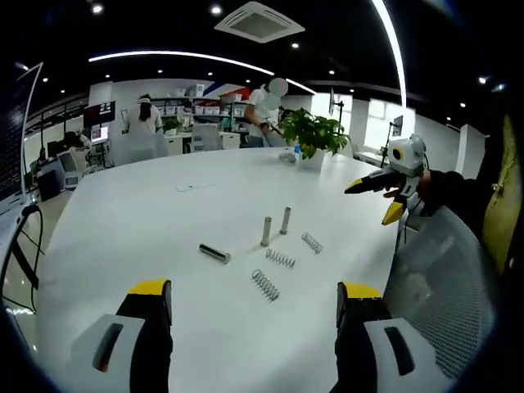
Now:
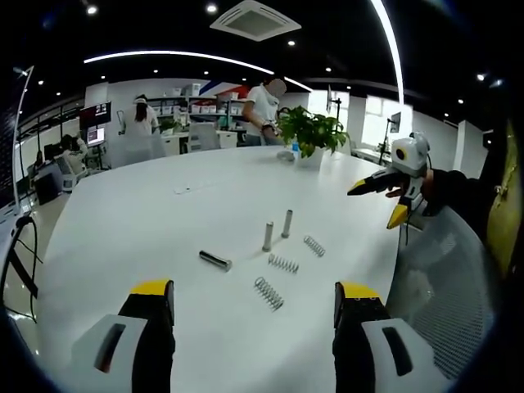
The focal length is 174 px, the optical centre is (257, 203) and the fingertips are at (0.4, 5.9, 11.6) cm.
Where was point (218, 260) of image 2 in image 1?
[217, 253]
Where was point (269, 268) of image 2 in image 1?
[267, 262]
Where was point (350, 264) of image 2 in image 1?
[347, 262]
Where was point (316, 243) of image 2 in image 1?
[313, 240]
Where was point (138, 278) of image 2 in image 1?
[139, 272]
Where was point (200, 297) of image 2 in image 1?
[199, 288]
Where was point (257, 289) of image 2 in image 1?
[254, 281]
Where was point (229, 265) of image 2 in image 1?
[228, 258]
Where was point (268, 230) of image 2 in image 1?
[267, 226]
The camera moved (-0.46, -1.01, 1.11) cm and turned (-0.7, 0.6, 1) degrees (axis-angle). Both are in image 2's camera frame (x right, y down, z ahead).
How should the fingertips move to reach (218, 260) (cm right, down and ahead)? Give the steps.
Same point in image 1: (217, 253)
Lens distortion: small
Without the rotation = (217, 253) rotated by (0.7, -0.6, -1) degrees = (216, 252)
Disparity in y = 252 − 260 = -8 px, too small to triangulate
Depth by eye ≈ 26.1 cm
Right of the camera ≈ -6.2 cm
Down from the camera ≈ 9.0 cm
Offset = (right, down, depth) − fingertips = (-6.2, 9.0, 26.1) − (0.4, 5.9, 11.6) = (-6.6, 3.1, 14.5) cm
Between the fingers? no
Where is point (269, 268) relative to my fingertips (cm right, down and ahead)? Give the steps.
Same point in image 1: (267, 262)
Lens distortion: small
Without the rotation = (267, 262) rotated by (0.7, -0.6, -1) degrees = (266, 259)
Disparity in y = 259 − 268 = -9 px, too small to triangulate
Depth by eye ≈ 27.0 cm
Right of the camera ≈ 2.0 cm
Down from the camera ≈ 10.6 cm
Offset = (right, down, depth) − fingertips = (2.0, 10.6, 27.0) − (0.4, 5.9, 11.6) = (1.6, 4.7, 15.4) cm
Between the fingers? no
